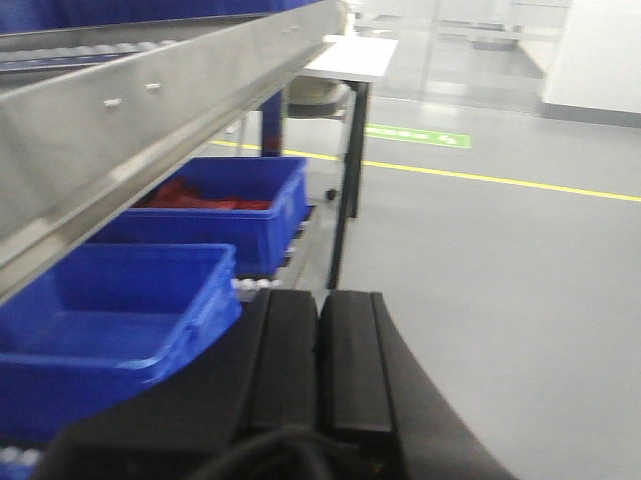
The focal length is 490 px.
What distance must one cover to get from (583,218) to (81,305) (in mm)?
2191

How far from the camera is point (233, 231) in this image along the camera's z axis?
1080mm

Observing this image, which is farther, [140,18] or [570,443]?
[570,443]

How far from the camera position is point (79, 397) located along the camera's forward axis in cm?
75.7

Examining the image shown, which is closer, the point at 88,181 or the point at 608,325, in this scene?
the point at 88,181

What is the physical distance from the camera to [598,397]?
1382 millimetres

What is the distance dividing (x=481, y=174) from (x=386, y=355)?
2.886m

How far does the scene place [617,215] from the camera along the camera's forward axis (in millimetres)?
2427

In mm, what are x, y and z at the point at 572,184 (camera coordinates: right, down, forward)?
(1453, -183, 2740)

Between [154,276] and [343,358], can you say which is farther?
[154,276]

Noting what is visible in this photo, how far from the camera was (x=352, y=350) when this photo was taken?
0.314ft

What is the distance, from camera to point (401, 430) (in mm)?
74

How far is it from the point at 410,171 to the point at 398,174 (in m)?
0.106

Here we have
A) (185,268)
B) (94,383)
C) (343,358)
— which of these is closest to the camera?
(343,358)

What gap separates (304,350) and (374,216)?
2.227m

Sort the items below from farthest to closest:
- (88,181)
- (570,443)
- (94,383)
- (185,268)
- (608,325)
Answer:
(608,325)
(570,443)
(185,268)
(94,383)
(88,181)

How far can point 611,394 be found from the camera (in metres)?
1.369

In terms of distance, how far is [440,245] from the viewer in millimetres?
2040

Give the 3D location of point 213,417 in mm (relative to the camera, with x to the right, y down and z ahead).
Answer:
(-14, 29, 71)

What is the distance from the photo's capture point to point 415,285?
1.829 meters

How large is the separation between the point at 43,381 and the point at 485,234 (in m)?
1.781

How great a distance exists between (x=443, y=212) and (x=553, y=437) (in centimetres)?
119.8

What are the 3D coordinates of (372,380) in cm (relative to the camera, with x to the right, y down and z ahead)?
(1.1, 2.9, 8.8)
